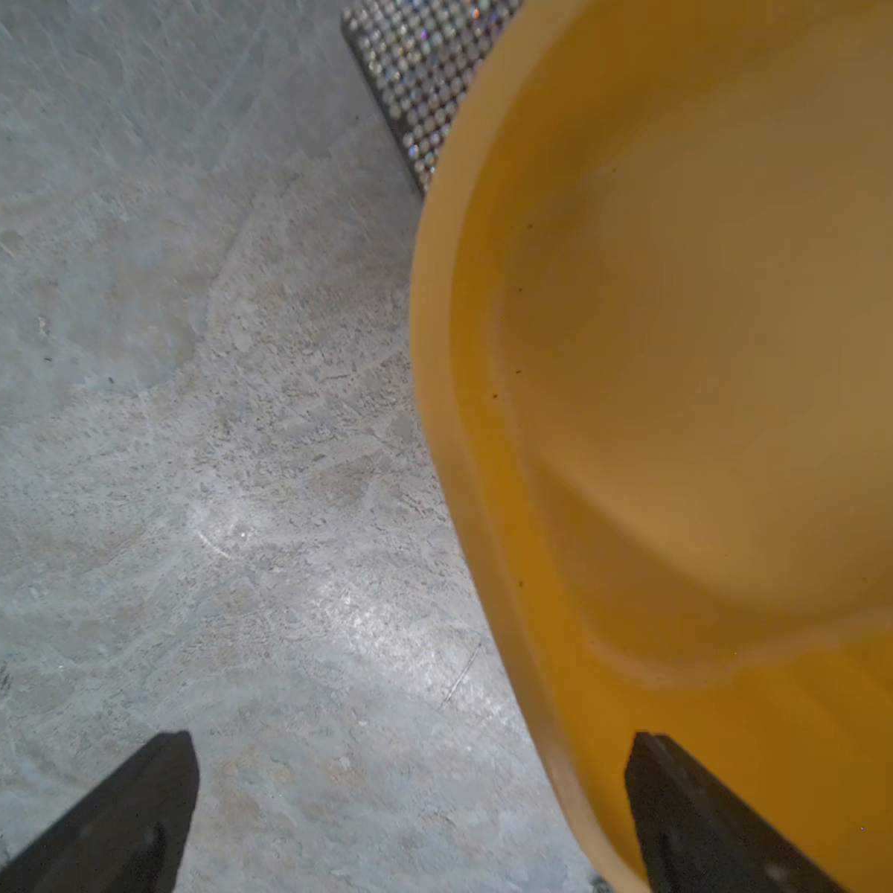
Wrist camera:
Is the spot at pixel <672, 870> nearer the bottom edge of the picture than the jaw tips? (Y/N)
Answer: Y
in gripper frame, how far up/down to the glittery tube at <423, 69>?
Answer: up by 0.113m
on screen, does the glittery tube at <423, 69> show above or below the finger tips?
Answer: above
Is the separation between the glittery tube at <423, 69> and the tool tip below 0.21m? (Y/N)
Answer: Y
